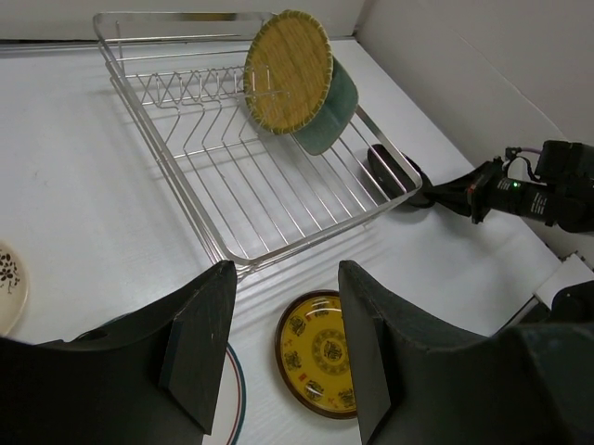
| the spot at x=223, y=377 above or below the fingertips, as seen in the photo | Below. |
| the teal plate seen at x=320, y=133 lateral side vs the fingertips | Right. |
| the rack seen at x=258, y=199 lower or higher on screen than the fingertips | Higher. |
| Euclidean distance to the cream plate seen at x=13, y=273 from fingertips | 0.358 meters. |
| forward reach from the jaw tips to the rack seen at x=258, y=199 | 0.283 meters. |
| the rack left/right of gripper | Left. |
